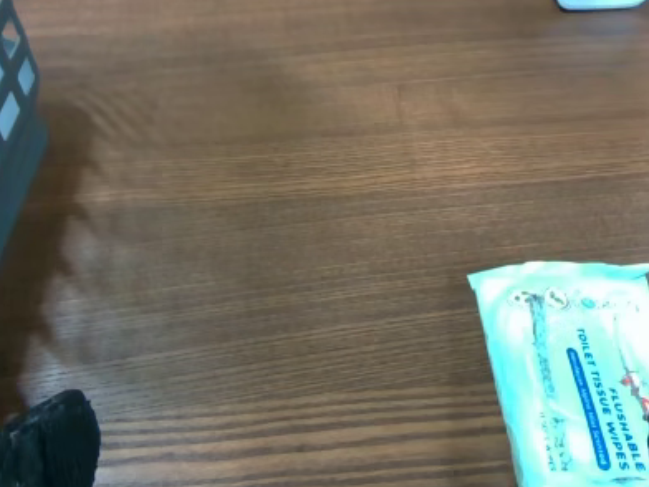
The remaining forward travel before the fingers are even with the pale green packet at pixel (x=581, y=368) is 96 mm.
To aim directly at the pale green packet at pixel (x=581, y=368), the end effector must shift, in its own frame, down.
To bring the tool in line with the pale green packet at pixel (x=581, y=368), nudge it right.
